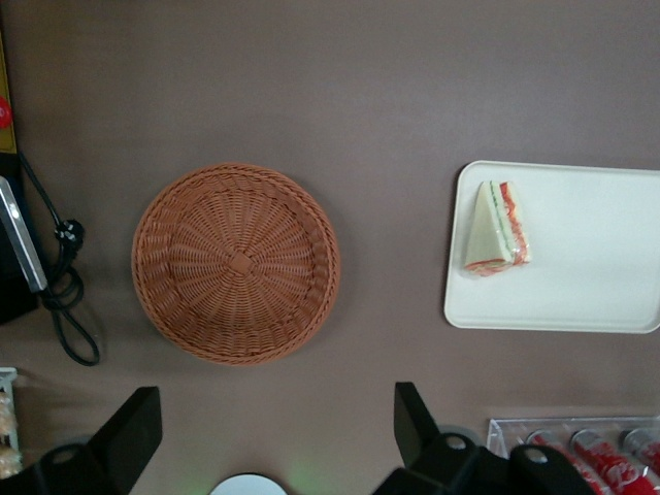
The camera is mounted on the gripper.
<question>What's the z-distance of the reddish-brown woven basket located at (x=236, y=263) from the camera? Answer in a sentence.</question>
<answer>The reddish-brown woven basket located at (x=236, y=263) sits 611 millimeters from the camera.</answer>
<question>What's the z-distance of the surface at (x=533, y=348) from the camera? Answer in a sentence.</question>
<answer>The surface at (x=533, y=348) sits 671 millimeters from the camera.</answer>
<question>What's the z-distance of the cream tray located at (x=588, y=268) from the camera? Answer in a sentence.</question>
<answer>The cream tray located at (x=588, y=268) sits 647 millimeters from the camera.</answer>
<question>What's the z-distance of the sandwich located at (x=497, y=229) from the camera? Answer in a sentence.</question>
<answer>The sandwich located at (x=497, y=229) sits 574 millimeters from the camera.</answer>
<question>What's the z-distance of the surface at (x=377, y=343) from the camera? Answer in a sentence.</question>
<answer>The surface at (x=377, y=343) sits 659 millimeters from the camera.</answer>
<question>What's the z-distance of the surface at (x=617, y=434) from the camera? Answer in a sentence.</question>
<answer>The surface at (x=617, y=434) sits 707 millimeters from the camera.</answer>
